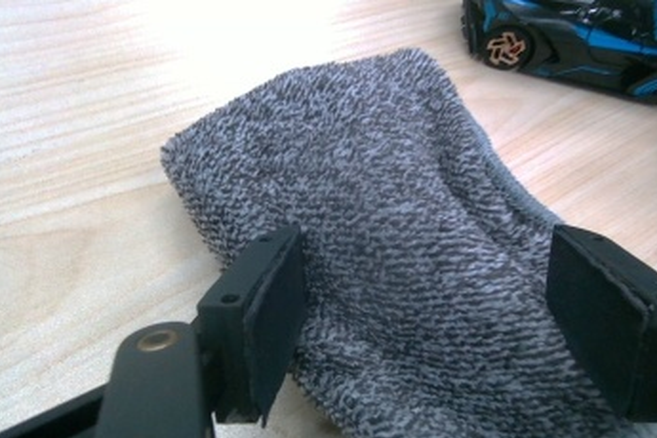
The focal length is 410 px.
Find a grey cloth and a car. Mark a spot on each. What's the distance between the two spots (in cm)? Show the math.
Grey cloth: pixel (347, 153), depth ≈ 10.4 cm
Car: pixel (602, 44), depth ≈ 18.3 cm
Gap across the image ≈ 12.4 cm
Depth gap = 18.3 − 10.4 = 7.9 cm
Distance = √(gap across the image² + depth gap²) = √(12.4² + 7.9²) = 14.7 cm
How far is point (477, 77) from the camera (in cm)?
19.6
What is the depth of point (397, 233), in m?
0.099
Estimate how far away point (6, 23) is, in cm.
16.8
